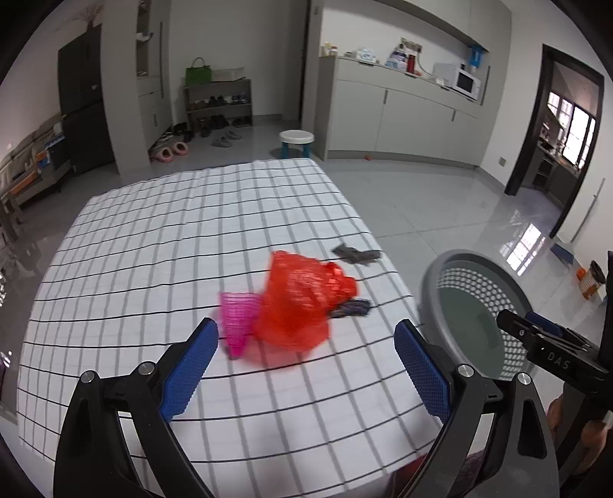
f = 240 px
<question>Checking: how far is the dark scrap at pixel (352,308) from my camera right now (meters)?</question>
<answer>0.280m</answer>
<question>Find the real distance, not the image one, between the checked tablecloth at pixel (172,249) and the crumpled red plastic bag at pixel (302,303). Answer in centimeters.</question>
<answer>26.9cm</answer>
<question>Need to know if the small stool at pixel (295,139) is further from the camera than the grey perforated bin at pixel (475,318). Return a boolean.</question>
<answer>true</answer>
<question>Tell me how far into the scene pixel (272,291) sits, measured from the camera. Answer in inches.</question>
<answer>7.8in</answer>
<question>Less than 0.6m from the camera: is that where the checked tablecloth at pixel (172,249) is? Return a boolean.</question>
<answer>true</answer>
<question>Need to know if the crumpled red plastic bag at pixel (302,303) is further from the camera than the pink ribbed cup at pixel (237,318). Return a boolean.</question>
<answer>false</answer>
